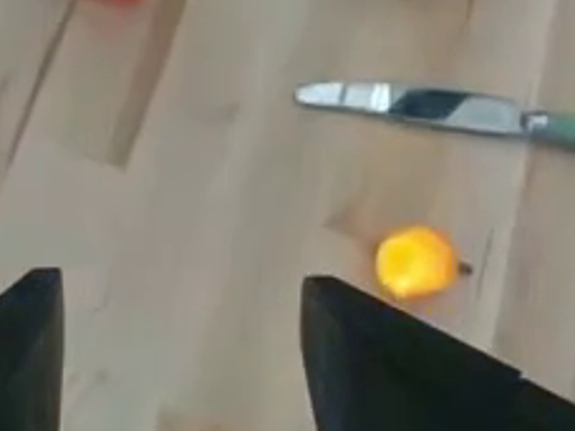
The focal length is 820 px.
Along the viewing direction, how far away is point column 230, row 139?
around 34.5 cm
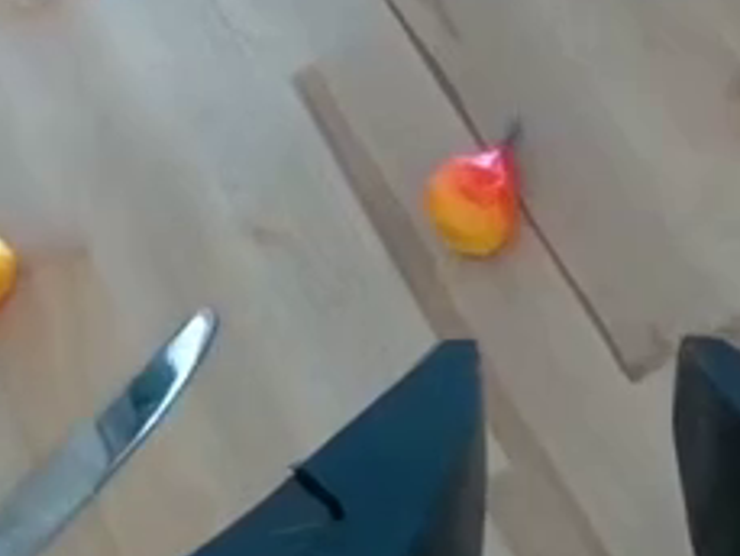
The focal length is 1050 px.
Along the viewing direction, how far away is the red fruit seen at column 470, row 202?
around 31.9 cm
